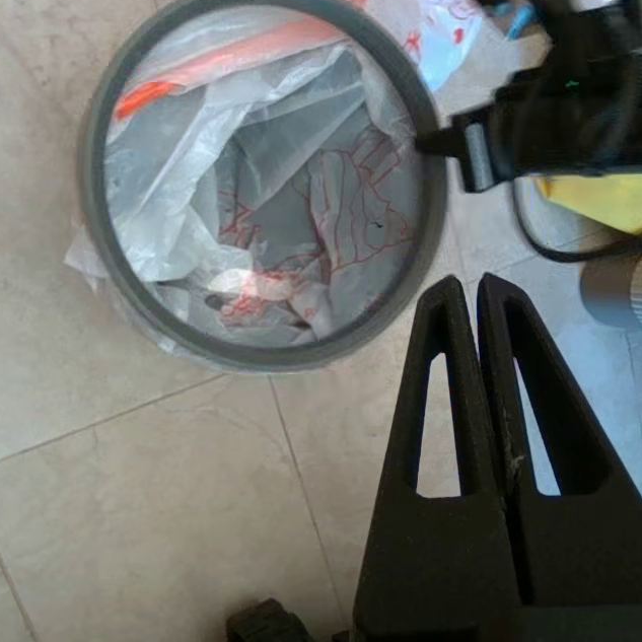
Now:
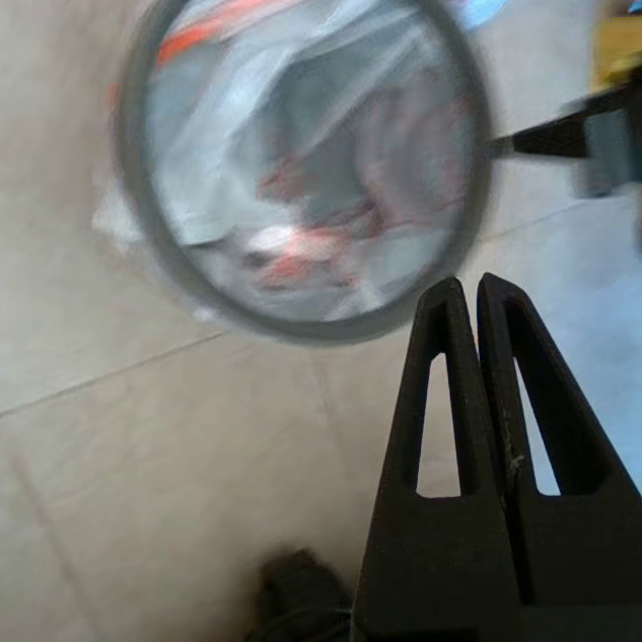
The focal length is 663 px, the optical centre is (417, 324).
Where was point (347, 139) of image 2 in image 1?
[298, 194]
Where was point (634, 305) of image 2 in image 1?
[578, 353]
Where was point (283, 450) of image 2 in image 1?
[247, 501]
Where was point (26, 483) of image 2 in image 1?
out of view
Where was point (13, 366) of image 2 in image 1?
out of view
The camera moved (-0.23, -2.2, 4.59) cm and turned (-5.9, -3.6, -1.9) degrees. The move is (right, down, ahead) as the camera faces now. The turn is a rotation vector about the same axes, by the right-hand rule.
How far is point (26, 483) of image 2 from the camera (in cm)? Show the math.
Match in image 1: out of view, so can't triangulate
Depth ≈ 62.0 cm
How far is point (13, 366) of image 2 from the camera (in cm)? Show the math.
Match in image 1: out of view, so can't triangulate
Depth ≈ 59.7 cm
